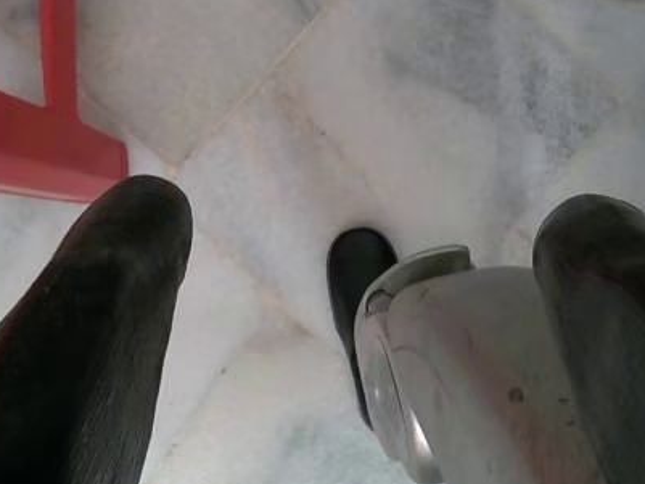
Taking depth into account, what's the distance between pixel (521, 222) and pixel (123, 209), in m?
approximately 0.585 metres
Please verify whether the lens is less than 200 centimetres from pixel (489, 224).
yep
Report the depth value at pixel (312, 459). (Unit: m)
approximately 0.651 metres
